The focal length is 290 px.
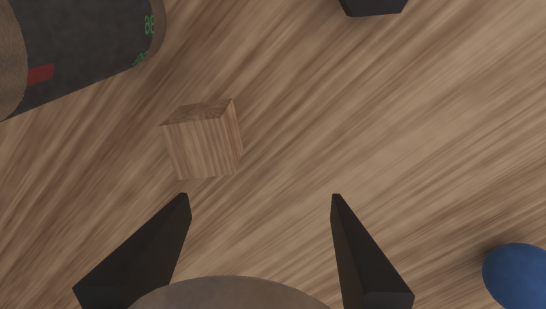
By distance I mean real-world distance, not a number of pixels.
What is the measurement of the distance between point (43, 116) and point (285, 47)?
14.2 cm

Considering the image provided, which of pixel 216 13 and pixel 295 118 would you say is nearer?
pixel 216 13

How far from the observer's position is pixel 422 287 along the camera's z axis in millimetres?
214

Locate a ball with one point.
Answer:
(516, 275)

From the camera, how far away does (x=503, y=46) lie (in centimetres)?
13.5

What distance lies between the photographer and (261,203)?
185 mm

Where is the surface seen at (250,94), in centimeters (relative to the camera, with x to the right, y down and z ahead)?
(-1.2, -3.1, 15.2)

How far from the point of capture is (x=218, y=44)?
0.141m

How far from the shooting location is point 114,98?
15.7 cm

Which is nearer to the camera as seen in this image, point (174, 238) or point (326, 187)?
point (174, 238)

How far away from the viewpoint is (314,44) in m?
0.139

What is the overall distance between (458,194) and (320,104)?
103 millimetres

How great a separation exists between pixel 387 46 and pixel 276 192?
0.102 meters

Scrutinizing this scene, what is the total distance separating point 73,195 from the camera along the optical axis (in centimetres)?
19.0

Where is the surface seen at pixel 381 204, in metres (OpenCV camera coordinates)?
(0.068, 0.031, 0.181)

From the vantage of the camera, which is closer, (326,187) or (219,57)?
(219,57)

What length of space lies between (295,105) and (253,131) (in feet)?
0.091

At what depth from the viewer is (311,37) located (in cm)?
13.8
